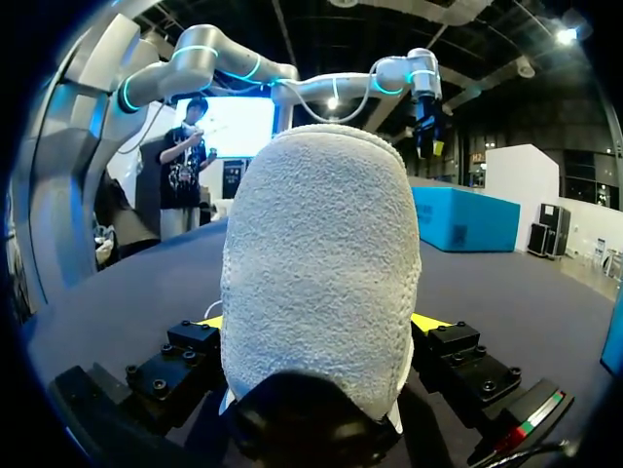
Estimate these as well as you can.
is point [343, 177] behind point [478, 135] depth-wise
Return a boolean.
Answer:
false
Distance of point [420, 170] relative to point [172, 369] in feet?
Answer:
Around 26.1 ft.
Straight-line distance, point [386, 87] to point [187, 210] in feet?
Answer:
Roughly 5.1 ft in a straight line.
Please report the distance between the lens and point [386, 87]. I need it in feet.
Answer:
Estimated at 1.7 ft.
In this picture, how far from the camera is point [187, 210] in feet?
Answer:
Depth: 4.4 ft.
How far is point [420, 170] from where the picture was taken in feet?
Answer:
Its depth is about 21.9 ft.
